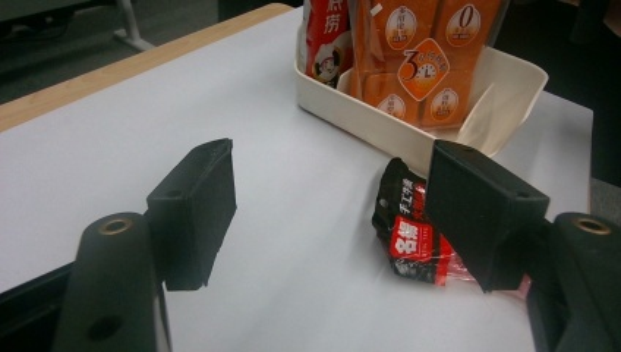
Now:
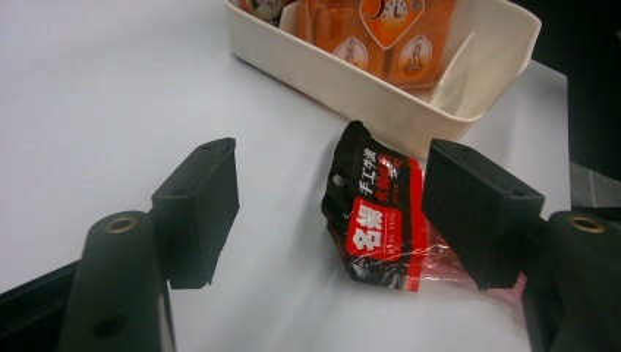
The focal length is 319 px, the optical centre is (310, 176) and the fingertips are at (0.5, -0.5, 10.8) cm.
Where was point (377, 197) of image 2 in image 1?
[413, 215]
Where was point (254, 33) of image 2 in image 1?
[314, 91]
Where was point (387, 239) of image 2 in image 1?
[421, 246]
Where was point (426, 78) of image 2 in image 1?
[455, 120]
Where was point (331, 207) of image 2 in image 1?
[379, 222]
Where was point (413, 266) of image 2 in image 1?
[441, 266]
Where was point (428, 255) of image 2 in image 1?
[452, 259]
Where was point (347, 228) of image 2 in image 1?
[391, 238]
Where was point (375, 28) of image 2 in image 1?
[410, 86]
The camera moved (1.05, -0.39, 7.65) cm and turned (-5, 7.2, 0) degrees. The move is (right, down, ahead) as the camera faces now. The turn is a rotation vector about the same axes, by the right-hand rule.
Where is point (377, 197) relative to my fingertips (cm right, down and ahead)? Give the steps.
Same point in image 1: (413, 215)
Lens distortion: small, but there's too little parallax to triangulate reliably
Estimated depth ≈ 21.3 cm
Right of the camera = (x − centre x) × depth ÷ focal length = (377 − 310) × 21.3 ÷ 319 = 4.5 cm
Down from the camera = (y − centre y) × depth ÷ focal length = (197 − 176) × 21.3 ÷ 319 = 1.4 cm
Offset = (right, down, depth) − fingertips = (4.5, 1.4, 21.3) − (0.5, -0.5, 10.8) = (4.0, 1.9, 10.5) cm
Between the fingers? no
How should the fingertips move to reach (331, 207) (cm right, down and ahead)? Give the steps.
Same point in image 1: (379, 222)
Lens distortion: small
Corrected for the turn = (379, 222) rotated by (5, -7.2, 0) degrees = (338, 193)
Disparity in y = 193 − 207 = -14 px
Pixels from centre = 193 − 176 = 17 px
Depth = (focal length × move down − pixels from centre × move ahead) ÷ disparity = (319 × (-0.39) − 17 × 7.65) ÷ (-14) = (-124.41 − 130.05) ÷ (-14) = -254.46 ÷ (-14) = 18.2 cm
Right of the camera = (x − centre x) × depth ÷ focal length = (331 − 310) × 18.2 ÷ 319 = 1.2 cm
Down from the camera = (y − centre y) × depth ÷ focal length = (207 − 176) × 18.2 ÷ 319 = 1.8 cm
Offset = (right, down, depth) − fingertips = (1.2, 1.8, 18.2) − (0.5, -0.5, 10.8) = (0.7, 2.3, 7.4) cm
Between the fingers? no
